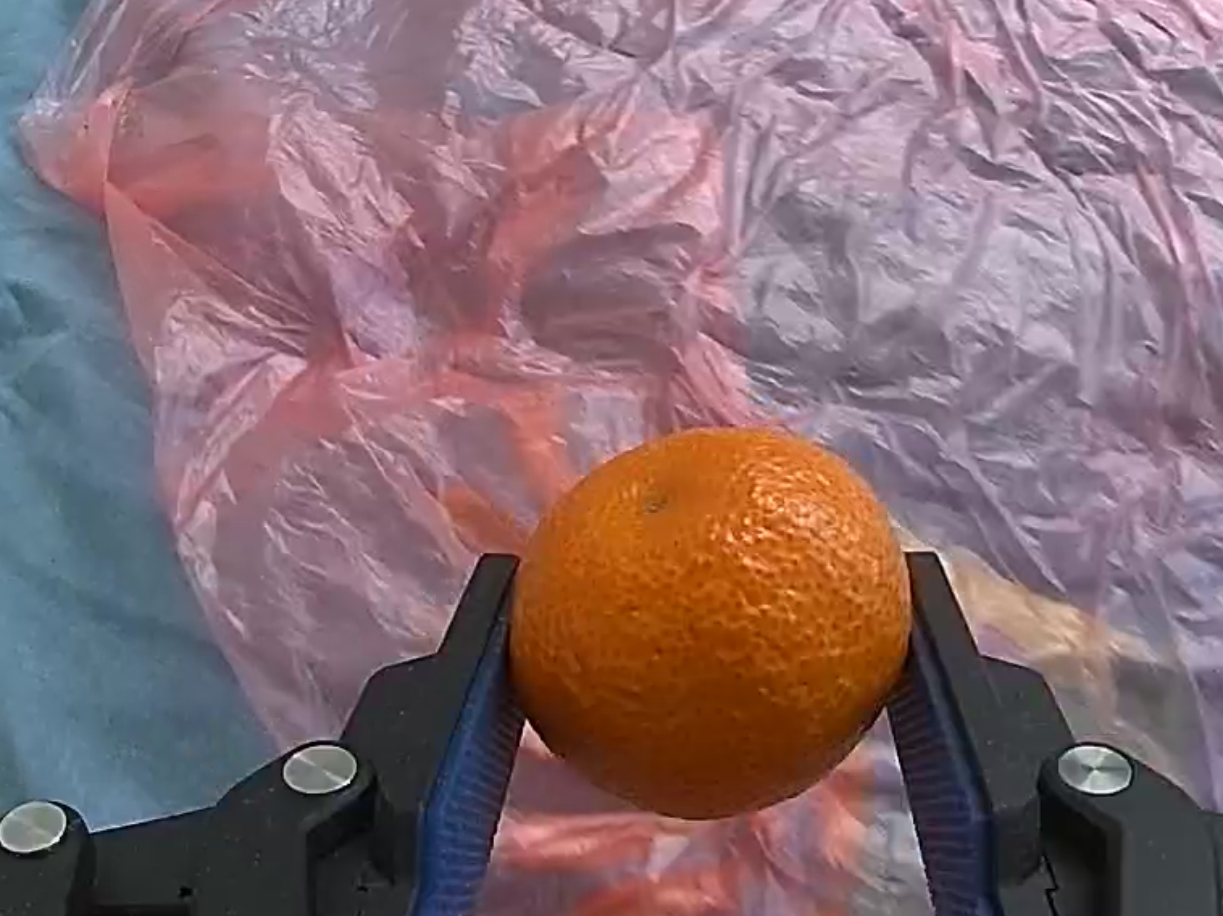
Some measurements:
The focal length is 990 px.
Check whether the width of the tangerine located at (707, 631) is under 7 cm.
Yes.
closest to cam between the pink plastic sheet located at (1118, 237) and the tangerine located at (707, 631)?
tangerine
